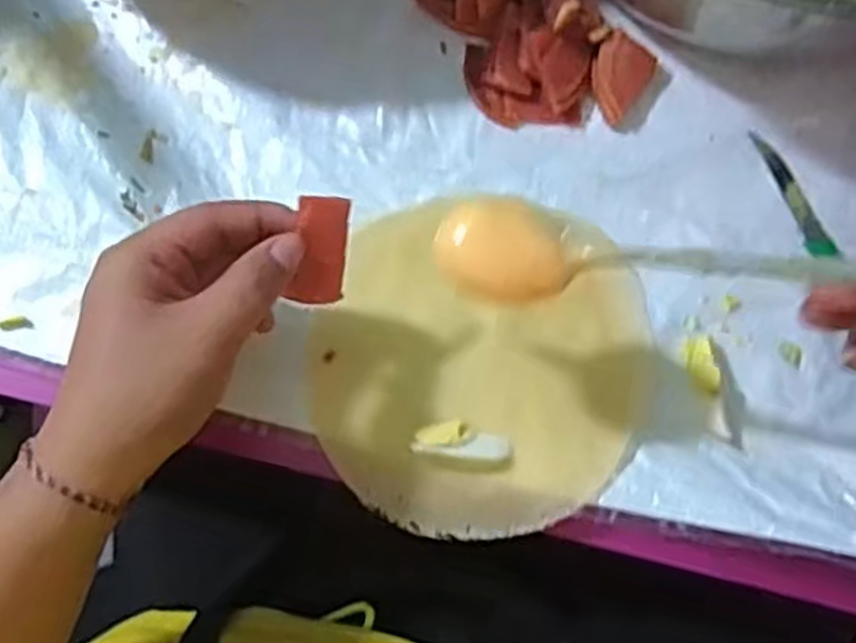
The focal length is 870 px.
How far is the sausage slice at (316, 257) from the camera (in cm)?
38.3
